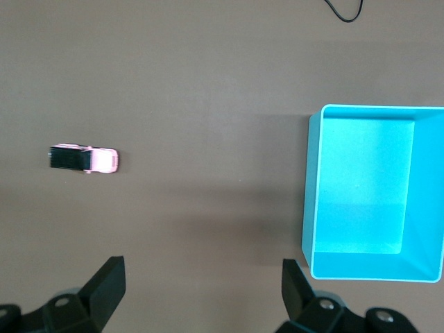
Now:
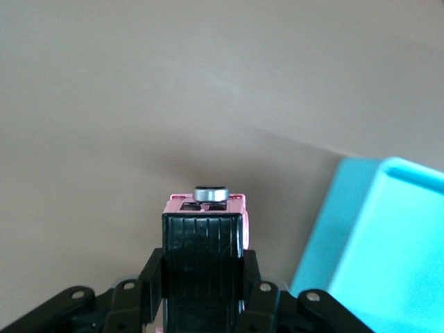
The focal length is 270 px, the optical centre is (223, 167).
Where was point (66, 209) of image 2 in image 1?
[163, 191]
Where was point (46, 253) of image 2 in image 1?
[158, 220]
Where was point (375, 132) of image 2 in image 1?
[324, 96]
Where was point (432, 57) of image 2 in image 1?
[342, 47]
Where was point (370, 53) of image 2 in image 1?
[307, 55]
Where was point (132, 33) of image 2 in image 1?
[176, 83]
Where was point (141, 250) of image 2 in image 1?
[212, 203]
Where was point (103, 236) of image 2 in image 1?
[188, 200]
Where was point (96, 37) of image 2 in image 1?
[158, 91]
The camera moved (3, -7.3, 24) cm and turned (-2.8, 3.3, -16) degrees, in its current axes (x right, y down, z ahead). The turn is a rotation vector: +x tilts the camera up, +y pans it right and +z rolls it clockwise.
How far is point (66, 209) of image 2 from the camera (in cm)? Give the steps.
Same point in image 1: (163, 191)
Lens distortion: small
With the camera's turn undone = (163, 191) rotated by (2.8, -3.3, 16) degrees = (144, 158)
Parallax in x = 144 − 66 = 78 px
Pixels from centre = 144 − 223 = -79 px
Depth = (focal length × move right − pixels from centre × move ahead) ÷ parallax = (270 × 3 − (-79) × 24) ÷ 78 = (810 − (-1896)) ÷ 78 = 2706 ÷ 78 = 34.7 cm
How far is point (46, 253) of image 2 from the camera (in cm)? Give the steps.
Same point in image 1: (158, 220)
Lens distortion: small
With the camera's turn undone = (158, 220) rotated by (2.8, -3.3, 16) degrees = (132, 185)
Parallax in x = 132 − 46 = 86 px
Pixels from centre = 132 − 223 = -91 px
Depth = (focal length × move right − pixels from centre × move ahead) ÷ parallax = (270 × 3 − (-91) × 24) ÷ 86 = (810 − (-2184)) ÷ 86 = 2994 ÷ 86 = 34.8 cm
